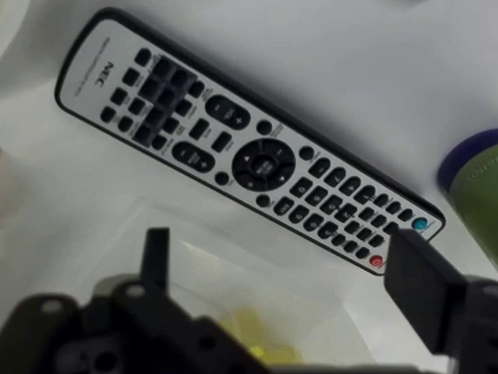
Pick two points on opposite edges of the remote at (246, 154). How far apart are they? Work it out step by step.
Physical size ~ 4.9 cm
Opposite edges: (223, 193), (275, 107)
Size in the image = sqrt((275 - 223)**2 + (193 - 107)**2) = 100 px
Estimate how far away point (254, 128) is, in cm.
23.2
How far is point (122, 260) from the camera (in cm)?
30.5
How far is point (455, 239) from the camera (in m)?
0.30
